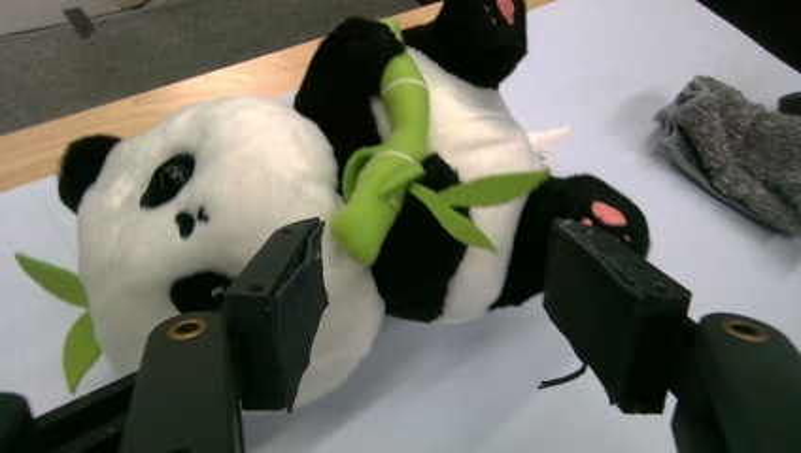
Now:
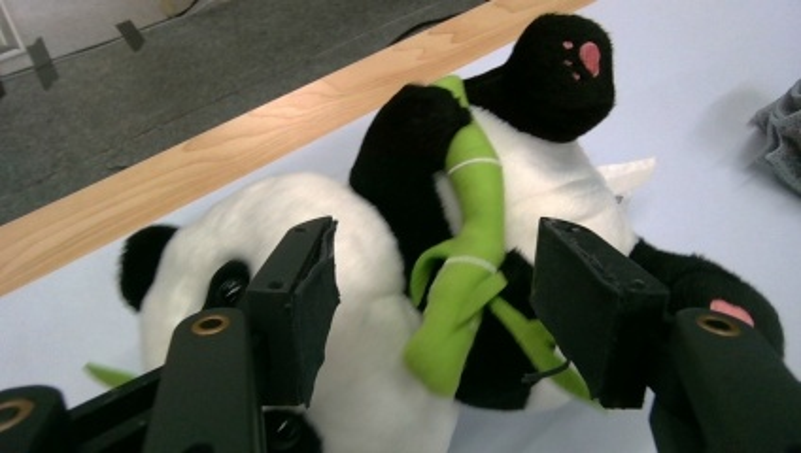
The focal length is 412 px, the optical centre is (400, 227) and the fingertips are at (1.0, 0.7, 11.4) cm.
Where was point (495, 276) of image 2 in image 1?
[418, 163]
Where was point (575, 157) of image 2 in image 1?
[496, 103]
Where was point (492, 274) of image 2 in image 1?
[410, 163]
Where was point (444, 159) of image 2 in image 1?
[379, 81]
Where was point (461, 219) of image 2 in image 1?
[390, 131]
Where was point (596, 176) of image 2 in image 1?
[512, 119]
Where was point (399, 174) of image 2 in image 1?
[341, 93]
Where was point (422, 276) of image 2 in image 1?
[352, 172]
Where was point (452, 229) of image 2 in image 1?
[382, 139]
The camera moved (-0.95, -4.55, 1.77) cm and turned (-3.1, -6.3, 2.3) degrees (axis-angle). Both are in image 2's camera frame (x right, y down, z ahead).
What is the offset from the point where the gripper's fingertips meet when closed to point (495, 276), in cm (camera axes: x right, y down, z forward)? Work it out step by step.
Match in image 1: (418, 163)
Lens distortion: small
Corrected for the turn = (418, 163) rotated by (3.1, 6.3, -2.3) degrees = (461, 138)
Parallax in y = 138 - 276 = -138 px
Pixels from centre = 138 - 227 = -89 px
Depth = (focal length · move down - pixels from centre · move ahead) / parallax = (412 · (-4.55) - (-89) · 1.77) / (-138) = (-1874.6 - (-157.53)) / (-138) = -1717.07 / (-138) = 12.4 cm
Right of the camera = (x - centre x) · depth / focal length = (495 - 400) · 12.4 / 412 = 2.9 cm
Down from the camera = (y - centre y) · depth / focal length = (276 - 227) · 12.4 / 412 = 1.5 cm
From the fingertips = (right, down, depth) - fingertips = (2.9, 1.5, 12.4) - (1.0, 0.7, 11.4) = (1.9, 0.8, 1.0) cm
Between the fingers? maybe
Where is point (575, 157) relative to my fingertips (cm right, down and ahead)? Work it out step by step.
Match in image 1: (496, 103)
Lens distortion: small
Corrected for the turn = (496, 103) rotated by (3.1, 6.3, -2.3) degrees = (542, 69)
Parallax in y = 69 - 157 = -88 px
Pixels from centre = 69 - 227 = -158 px
Depth = (focal length · move down - pixels from centre · move ahead) / parallax = (412 · (-4.55) - (-158) · 1.77) / (-88) = (-1874.6 - (-279.66)) / (-88) = -1594.94 / (-88) = 18.1 cm
Right of the camera = (x - centre x) · depth / focal length = (575 - 400) · 18.1 / 412 = 7.7 cm
Down from the camera = (y - centre y) · depth / focal length = (157 - 227) · 18.1 / 412 = -3.1 cm
From the fingertips = (right, down, depth) - fingertips = (7.7, -3.1, 18.1) - (1.0, 0.7, 11.4) = (6.7, -3.8, 6.7) cm
Between the fingers? no
